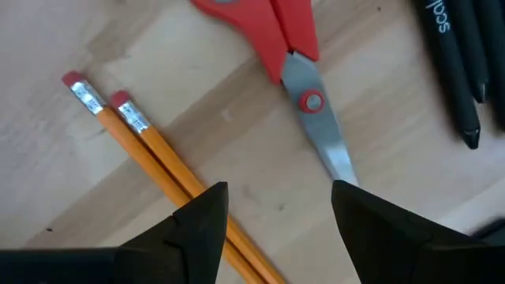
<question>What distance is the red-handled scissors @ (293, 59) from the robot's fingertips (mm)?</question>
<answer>56</answer>
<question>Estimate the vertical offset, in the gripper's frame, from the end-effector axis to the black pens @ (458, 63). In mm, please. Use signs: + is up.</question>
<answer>51</answer>
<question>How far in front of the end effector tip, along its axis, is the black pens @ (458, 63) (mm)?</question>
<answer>22</answer>
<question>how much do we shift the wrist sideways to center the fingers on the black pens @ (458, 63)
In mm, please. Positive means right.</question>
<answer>80</answer>
